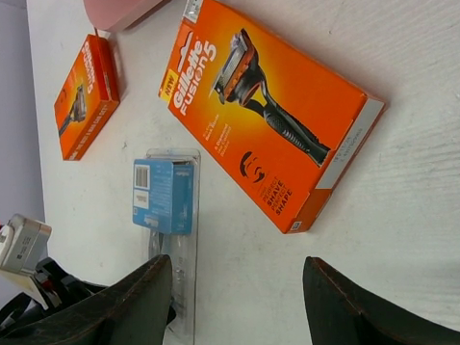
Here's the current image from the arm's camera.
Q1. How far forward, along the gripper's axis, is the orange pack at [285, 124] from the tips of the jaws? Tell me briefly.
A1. 114 mm ahead.

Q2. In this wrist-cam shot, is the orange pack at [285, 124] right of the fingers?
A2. yes

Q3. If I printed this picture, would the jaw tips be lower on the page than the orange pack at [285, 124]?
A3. Yes.

